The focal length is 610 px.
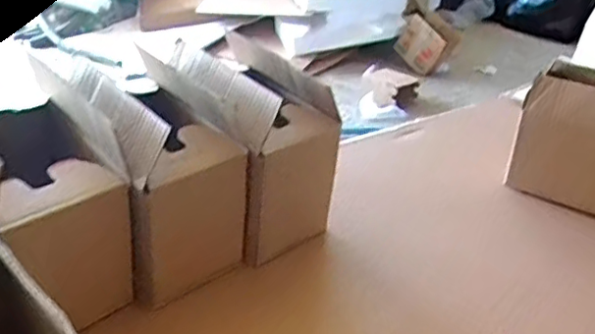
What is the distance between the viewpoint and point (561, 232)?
96.6 cm

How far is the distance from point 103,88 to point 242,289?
0.28m

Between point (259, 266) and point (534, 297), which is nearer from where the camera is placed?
point (259, 266)

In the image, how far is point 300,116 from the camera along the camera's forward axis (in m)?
0.74

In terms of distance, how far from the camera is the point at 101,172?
60.4 cm

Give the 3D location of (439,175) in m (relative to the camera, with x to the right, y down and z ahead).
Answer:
(0.254, 0.015, 1.090)

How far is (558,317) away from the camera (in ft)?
3.61

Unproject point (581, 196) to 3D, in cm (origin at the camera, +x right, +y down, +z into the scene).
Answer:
(43.5, 4.6, 93.4)

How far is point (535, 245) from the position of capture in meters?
1.03

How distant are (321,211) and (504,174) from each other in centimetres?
36.6

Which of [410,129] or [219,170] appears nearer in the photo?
[219,170]

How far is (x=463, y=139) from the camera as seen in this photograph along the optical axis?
3.501ft

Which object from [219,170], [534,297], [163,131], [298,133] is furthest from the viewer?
[534,297]

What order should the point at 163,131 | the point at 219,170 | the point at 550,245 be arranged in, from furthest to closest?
the point at 550,245 → the point at 219,170 → the point at 163,131

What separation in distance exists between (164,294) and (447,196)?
604 mm

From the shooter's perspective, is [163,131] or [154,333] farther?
[154,333]

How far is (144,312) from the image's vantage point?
68.1 centimetres

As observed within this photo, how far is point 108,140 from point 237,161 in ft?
0.48

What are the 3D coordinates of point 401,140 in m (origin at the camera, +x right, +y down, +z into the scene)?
(0.191, -0.048, 1.123)

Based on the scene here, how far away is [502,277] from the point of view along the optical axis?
3.718 ft

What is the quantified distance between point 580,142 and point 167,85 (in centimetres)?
58.7

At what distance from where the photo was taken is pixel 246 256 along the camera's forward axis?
2.401ft

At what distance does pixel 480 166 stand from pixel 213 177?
1.749 ft
